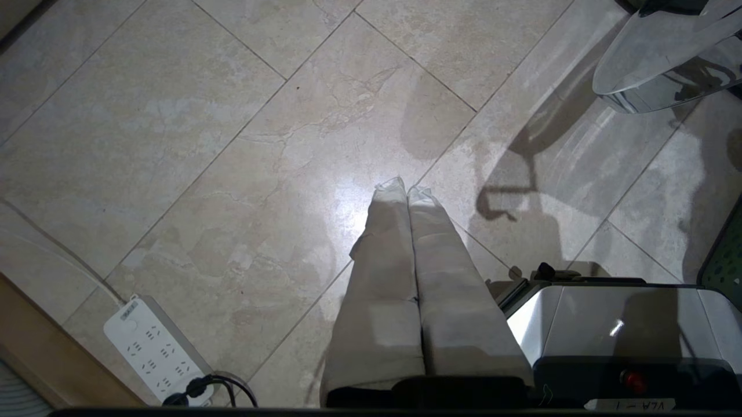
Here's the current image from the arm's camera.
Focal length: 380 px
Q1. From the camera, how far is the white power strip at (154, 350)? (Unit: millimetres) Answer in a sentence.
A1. From where the picture was taken, the white power strip at (154, 350) is about 699 millimetres away.

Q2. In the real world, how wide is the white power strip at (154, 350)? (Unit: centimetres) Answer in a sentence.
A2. To fit around the white power strip at (154, 350), the fingers should spread 10.7 centimetres.

